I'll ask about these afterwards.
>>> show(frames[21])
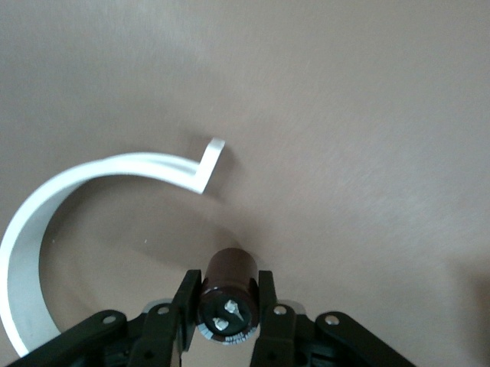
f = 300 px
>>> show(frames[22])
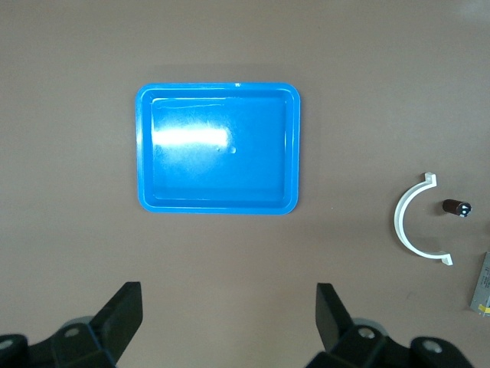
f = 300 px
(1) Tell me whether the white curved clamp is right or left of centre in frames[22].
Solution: right
